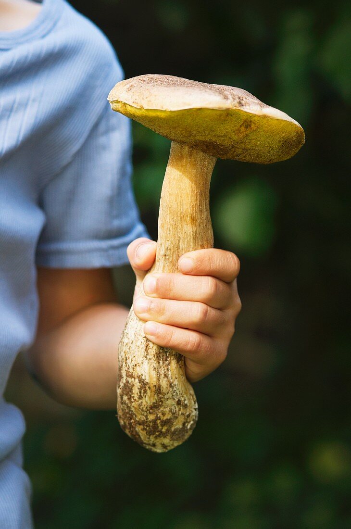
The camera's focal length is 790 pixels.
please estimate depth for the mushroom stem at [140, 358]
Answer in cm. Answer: 39.4 cm.
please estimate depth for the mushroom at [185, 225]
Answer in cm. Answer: 38.9 cm.
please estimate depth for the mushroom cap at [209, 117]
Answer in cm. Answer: 34.3 cm.
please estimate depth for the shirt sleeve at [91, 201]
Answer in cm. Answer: 49.1 cm.
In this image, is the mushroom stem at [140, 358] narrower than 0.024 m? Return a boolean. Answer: False
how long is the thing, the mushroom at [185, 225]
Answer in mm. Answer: 180 mm.
